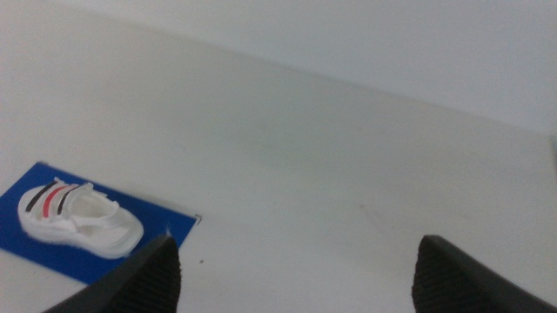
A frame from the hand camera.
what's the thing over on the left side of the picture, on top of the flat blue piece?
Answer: it's a small white shoe with dark and red stripes.
Which object, the spot at pixel column 34, row 63 or the spot at pixel column 495, row 296, has more distance to the camera?
Answer: spot at pixel column 34, row 63
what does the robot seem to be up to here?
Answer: probably picking up or placing something
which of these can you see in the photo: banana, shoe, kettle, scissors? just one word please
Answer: shoe
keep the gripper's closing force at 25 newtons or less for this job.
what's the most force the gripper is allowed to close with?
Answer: the gripper can close with at most 25 newtons.
Tell me if the spot at pixel column 97, row 44 is farther away than the shoe at pixel column 78, row 223.
Answer: Yes
How far apart are the shoe at pixel column 78, row 223 and the spot at pixel column 495, row 296 in real space, point to point? In inches, please. Digits only.
Answer: 14.0
Distance from the spot at pixel column 97, row 44 to the spot at pixel column 157, row 58? In inches, please. Digits only.
Answer: 4.3
